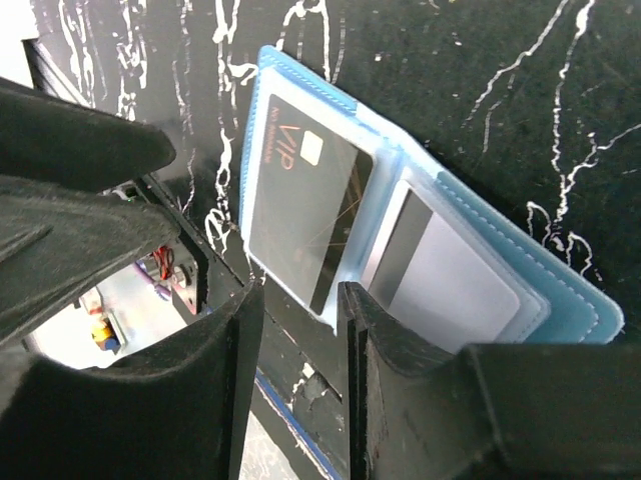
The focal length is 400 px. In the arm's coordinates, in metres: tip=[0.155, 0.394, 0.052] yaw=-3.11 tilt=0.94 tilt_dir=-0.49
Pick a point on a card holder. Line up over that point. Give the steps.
Card holder: at (348, 202)
Where the gripper would land: (337, 271)
Error right in the picture ≈ 0.005 m
Error up in the picture ≈ 0.032 m
Picture right, in the arm's axes = (cos(yaw), sin(yaw)) = (cos(-3.11), sin(-3.11)) = (-1.000, -0.032)
Picture up, in the arm's axes = (-sin(yaw), cos(yaw)) = (0.032, -1.000)
Move = error right × picture right + error up × picture up = 0.005 × (-1.000, -0.032) + 0.032 × (0.032, -1.000) = (-0.004, -0.032) m
Goal = tip + move = (0.155, 0.394) + (-0.004, -0.032) = (0.151, 0.362) m
Length of the move = √((-0.004)² + (-0.032)²) = 0.032 m
Lined up before the move (within 0.02 m)? 0.032 ≥ 0.02, so no
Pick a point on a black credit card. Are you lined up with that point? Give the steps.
Black credit card: at (312, 174)
Where the gripper would land: (337, 271)
Error right in the picture ≈ -0.014 m
Error up in the picture ≈ 0.038 m
Picture right, in the arm's axes = (cos(yaw), sin(yaw)) = (cos(-3.11), sin(-3.11)) = (-1.000, -0.032)
Picture up, in the arm's axes = (-sin(yaw), cos(yaw)) = (0.032, -1.000)
Move = error right × picture right + error up × picture up = -0.014 × (-1.000, -0.032) + 0.038 × (0.032, -1.000) = (0.015, -0.038) m
Goal = tip + move = (0.155, 0.394) + (0.015, -0.038) = (0.170, 0.356) m
Length of the move = √(0.015² + (-0.038)²) = 0.041 m
Lined up (within 0.02 m)? 0.041 ≥ 0.02, so no
